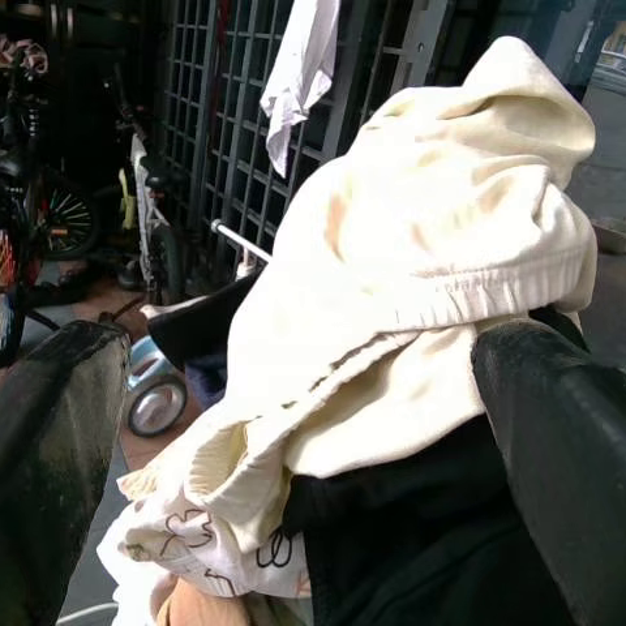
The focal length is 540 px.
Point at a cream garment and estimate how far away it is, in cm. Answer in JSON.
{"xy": [441, 231], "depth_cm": 21.7}
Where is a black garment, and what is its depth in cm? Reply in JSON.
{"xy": [417, 540], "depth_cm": 20.6}
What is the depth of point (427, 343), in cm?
20.2
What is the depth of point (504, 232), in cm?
20.6
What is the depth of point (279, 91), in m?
1.361
